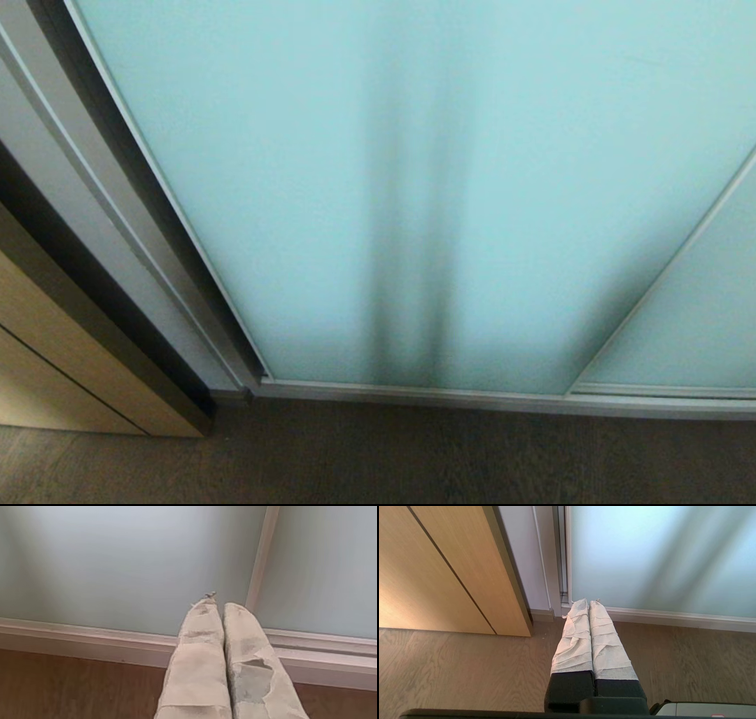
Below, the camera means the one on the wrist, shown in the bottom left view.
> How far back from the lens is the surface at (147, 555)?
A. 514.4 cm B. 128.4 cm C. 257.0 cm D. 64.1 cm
D
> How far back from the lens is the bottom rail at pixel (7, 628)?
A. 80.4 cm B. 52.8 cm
A
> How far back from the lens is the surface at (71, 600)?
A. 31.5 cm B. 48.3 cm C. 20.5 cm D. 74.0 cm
D
